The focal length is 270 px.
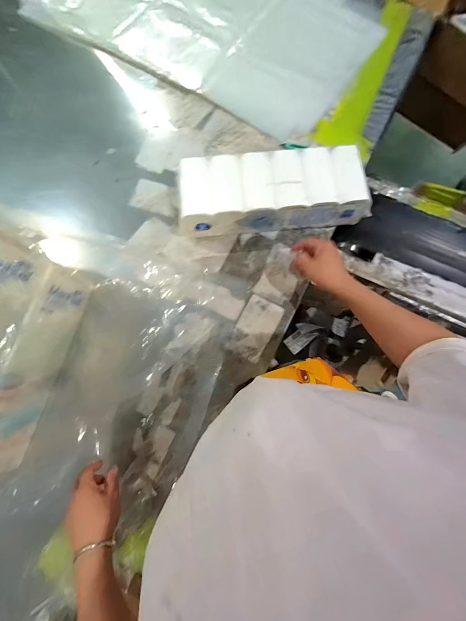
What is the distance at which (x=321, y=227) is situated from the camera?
602mm

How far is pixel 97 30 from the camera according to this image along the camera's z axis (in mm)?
757

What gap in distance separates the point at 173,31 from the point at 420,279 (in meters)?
0.927

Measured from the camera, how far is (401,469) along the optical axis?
15.0 centimetres

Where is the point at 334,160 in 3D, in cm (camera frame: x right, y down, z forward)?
(20.4, -30.2, 54.4)

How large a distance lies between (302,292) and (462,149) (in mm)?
1005

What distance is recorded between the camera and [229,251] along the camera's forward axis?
0.601m

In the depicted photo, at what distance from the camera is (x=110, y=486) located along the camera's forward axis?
0.422m

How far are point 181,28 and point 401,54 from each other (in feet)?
1.964

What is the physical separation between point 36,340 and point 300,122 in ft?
2.505

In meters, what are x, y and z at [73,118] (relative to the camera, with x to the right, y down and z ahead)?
(-0.423, -0.511, 0.716)

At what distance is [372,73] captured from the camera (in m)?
0.696

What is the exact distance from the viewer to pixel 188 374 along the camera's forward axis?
0.536 m

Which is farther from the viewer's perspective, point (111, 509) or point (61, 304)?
point (61, 304)

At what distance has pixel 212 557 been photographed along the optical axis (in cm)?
18.8

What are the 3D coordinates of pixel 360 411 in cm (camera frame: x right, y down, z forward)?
(9.5, 7.5, 20.1)

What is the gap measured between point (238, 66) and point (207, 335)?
72.5 centimetres

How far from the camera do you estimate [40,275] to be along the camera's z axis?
442 mm

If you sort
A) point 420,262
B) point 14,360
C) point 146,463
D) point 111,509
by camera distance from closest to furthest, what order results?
point 111,509
point 14,360
point 146,463
point 420,262

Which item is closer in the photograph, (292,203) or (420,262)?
(292,203)

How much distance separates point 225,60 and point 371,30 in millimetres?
399

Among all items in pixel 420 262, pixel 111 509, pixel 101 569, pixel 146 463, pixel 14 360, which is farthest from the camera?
pixel 420 262

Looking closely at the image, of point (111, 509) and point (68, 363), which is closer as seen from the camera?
point (111, 509)
